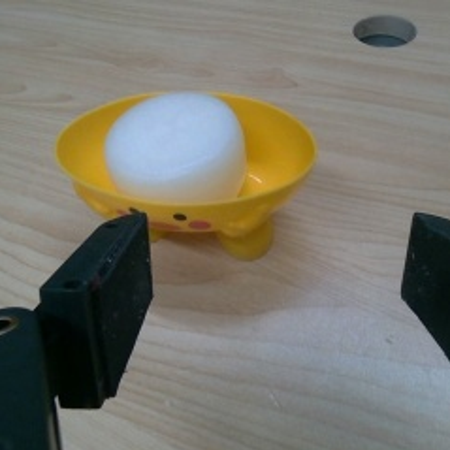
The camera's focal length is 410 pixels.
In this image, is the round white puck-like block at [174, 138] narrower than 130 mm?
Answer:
Yes
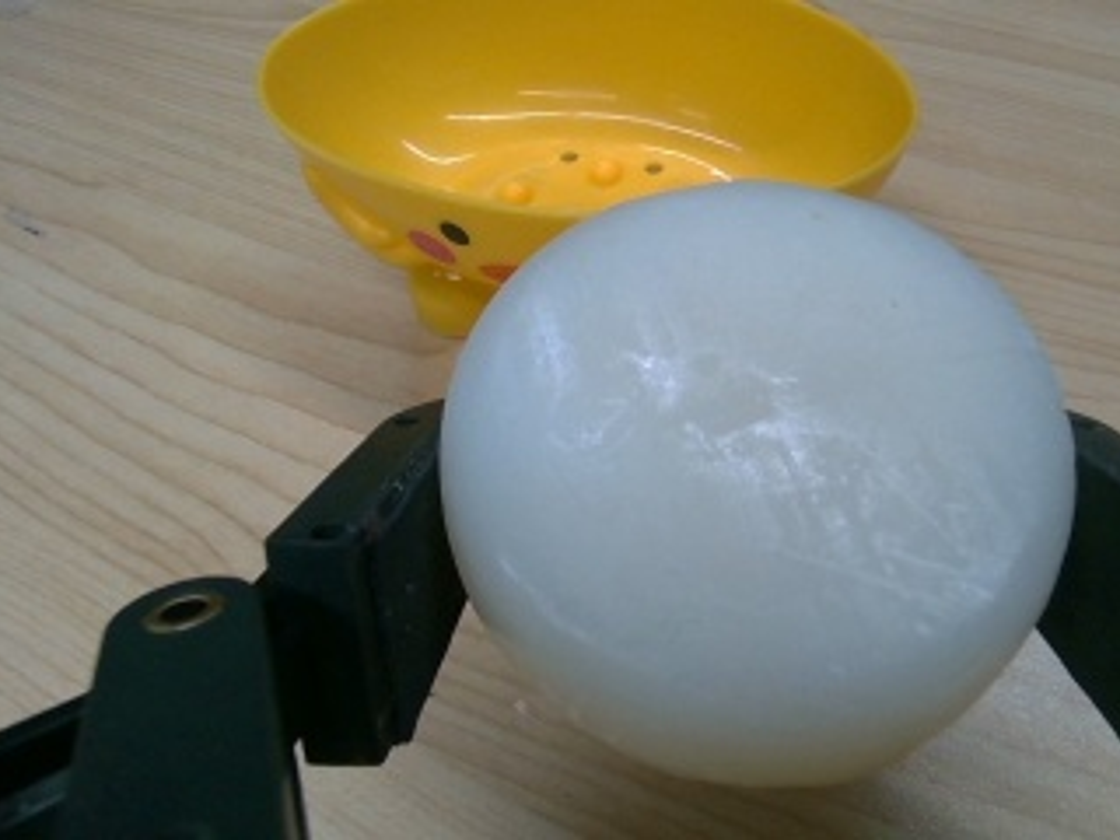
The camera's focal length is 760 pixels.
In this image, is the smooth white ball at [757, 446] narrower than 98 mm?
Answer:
Yes
